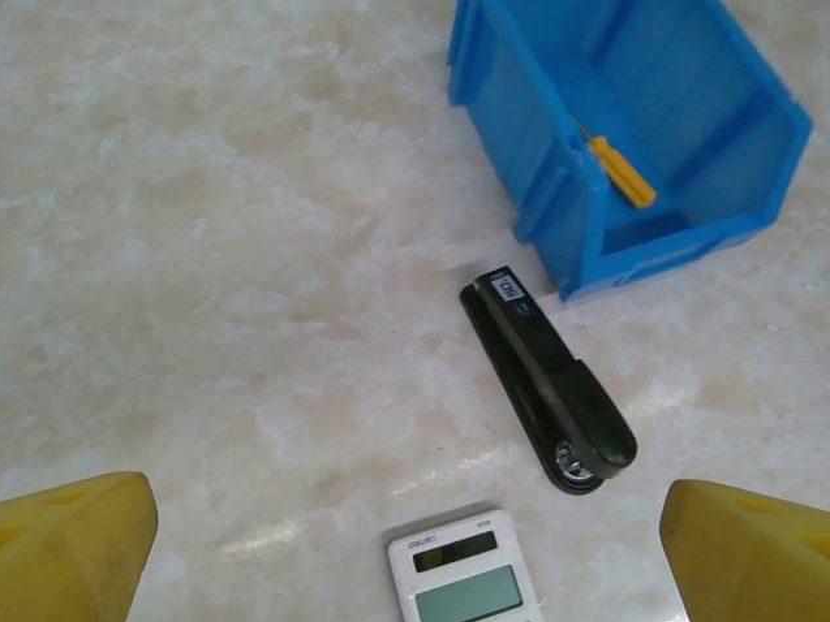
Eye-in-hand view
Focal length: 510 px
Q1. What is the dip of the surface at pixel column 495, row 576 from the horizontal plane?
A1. 1°

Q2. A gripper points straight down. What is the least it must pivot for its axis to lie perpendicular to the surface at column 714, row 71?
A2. 88°

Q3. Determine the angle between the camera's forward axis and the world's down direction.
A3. 20°

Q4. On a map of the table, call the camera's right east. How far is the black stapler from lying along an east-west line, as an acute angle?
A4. 66°

